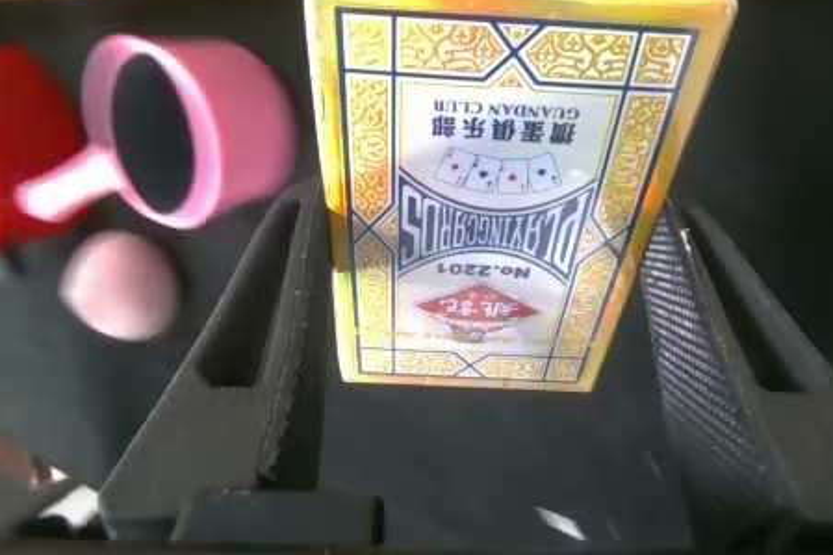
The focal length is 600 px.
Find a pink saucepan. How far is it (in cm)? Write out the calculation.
Location: (153, 119)
Edge pixels: (152, 220), (162, 40)
Apparent size = sqrt((162 - 152)**2 + (220 - 40)**2) = 180 px
True size ~ 8.9 cm
Distance = focal length * true size / apparent size = 600 * 8.9 / 180 = 29.7 cm
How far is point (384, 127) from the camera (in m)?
0.108
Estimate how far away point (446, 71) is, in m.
0.100
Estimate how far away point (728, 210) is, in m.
0.210
